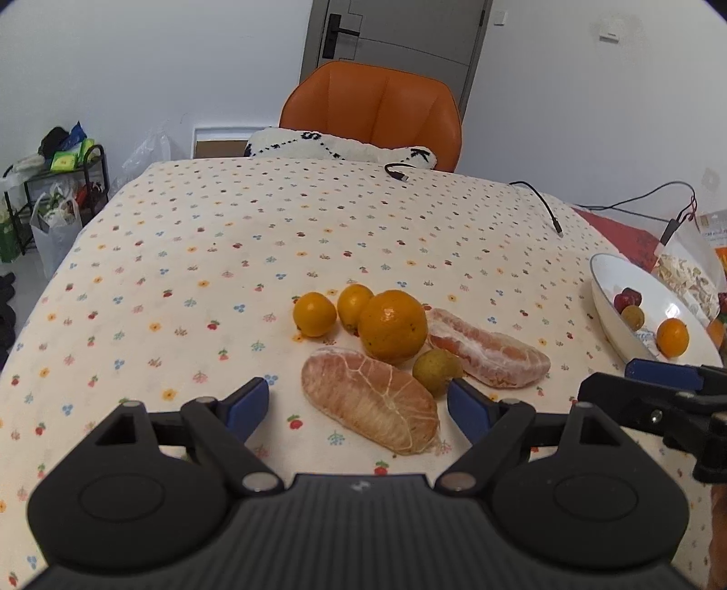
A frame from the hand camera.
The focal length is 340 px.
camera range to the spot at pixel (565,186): 103.4 centimeters.
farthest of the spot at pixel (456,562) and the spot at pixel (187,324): The spot at pixel (187,324).
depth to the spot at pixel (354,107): 81.8 centimeters.
